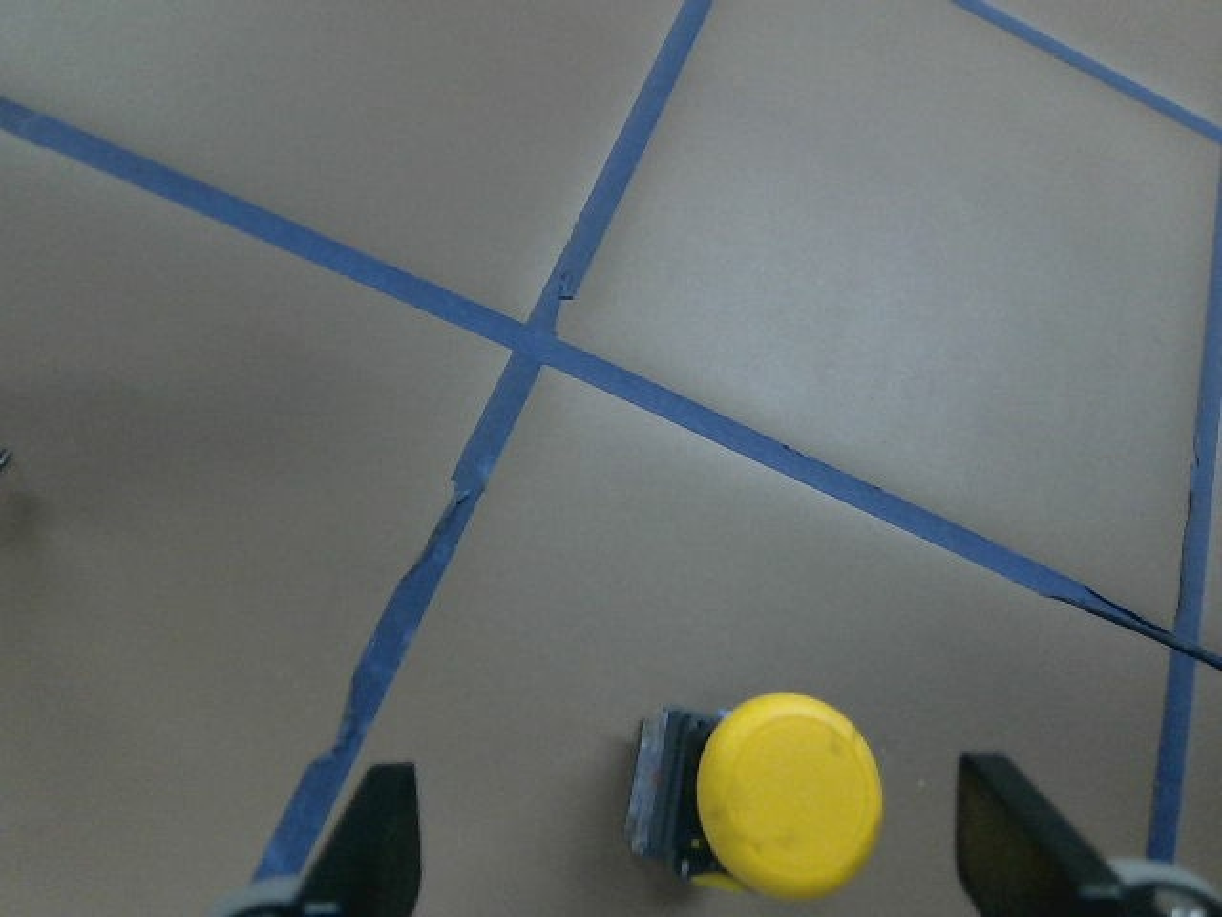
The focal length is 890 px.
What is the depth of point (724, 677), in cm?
25.6
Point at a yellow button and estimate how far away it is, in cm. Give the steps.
Pixel: (787, 778)
Endpoints: (697, 795), (881, 795)
Size in the image = 881 − 697 = 184 px
Actual size ≈ 3.7 cm
Depth = focal length × actual size ÷ size in the image = 890 × 3.7 ÷ 184 = 17.9 cm
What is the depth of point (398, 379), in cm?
26.2
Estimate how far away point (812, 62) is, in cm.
34.5
